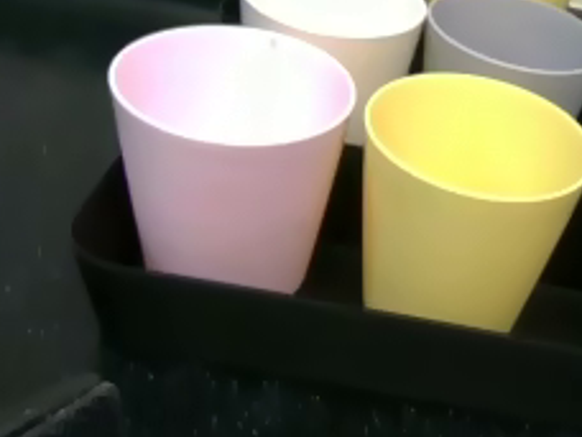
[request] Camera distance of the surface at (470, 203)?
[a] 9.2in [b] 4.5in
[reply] [a] 9.2in
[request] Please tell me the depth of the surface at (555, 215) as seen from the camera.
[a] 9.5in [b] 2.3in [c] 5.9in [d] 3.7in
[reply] [a] 9.5in
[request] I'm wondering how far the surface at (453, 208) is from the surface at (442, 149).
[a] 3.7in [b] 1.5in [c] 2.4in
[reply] [c] 2.4in
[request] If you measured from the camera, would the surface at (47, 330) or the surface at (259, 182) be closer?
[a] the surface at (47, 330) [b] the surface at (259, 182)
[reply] [b] the surface at (259, 182)
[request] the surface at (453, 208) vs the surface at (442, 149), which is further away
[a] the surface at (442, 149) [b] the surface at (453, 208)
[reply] [a] the surface at (442, 149)
